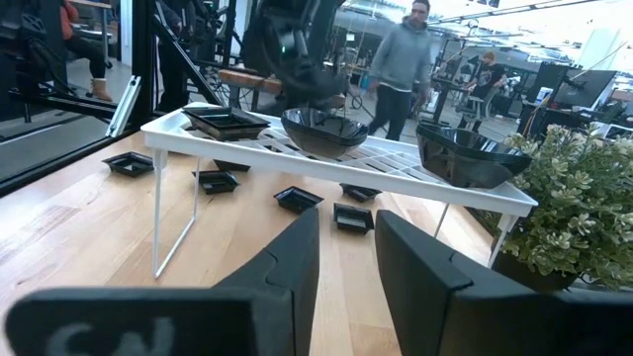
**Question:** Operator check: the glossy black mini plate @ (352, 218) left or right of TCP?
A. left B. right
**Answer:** B

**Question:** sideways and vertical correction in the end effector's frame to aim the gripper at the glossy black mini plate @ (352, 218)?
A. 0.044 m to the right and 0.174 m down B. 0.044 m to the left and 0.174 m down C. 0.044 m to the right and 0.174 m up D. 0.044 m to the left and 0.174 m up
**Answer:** A

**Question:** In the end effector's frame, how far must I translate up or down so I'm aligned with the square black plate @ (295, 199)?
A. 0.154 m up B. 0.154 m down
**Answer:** B

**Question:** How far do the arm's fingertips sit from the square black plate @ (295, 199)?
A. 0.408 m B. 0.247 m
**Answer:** A

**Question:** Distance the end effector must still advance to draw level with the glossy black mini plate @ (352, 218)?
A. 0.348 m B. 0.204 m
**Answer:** A

